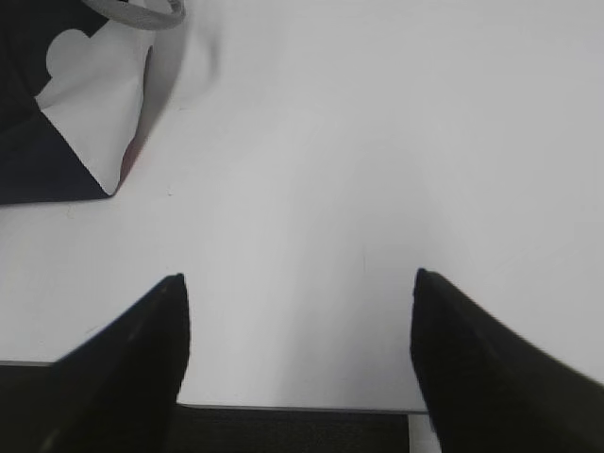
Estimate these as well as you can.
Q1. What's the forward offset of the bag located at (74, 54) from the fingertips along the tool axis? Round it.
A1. 0.27 m

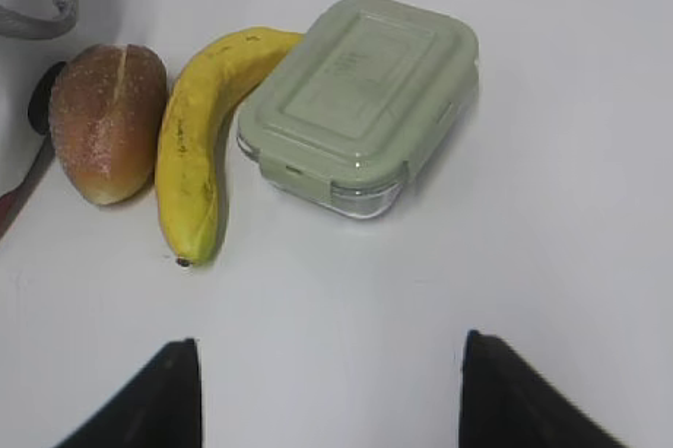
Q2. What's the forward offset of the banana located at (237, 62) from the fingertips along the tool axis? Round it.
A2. 0.37 m

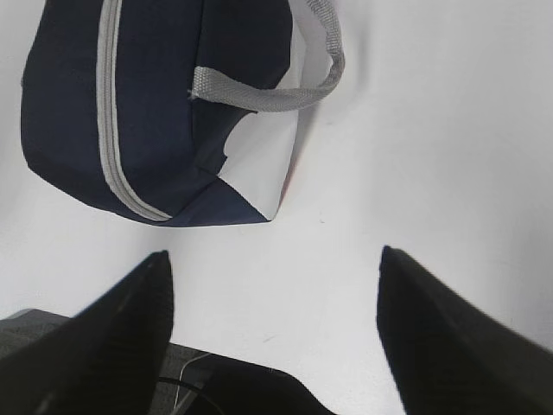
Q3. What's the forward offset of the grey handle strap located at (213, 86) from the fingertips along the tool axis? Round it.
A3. 0.16 m

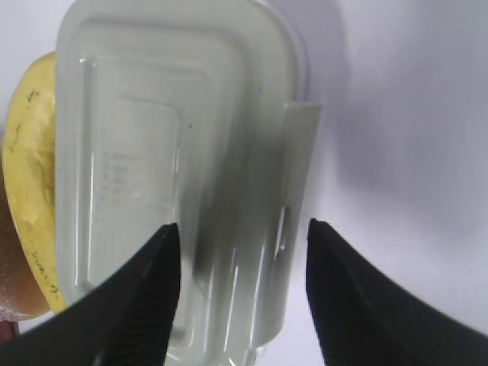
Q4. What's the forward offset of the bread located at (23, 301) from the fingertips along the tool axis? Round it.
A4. 0.07 m

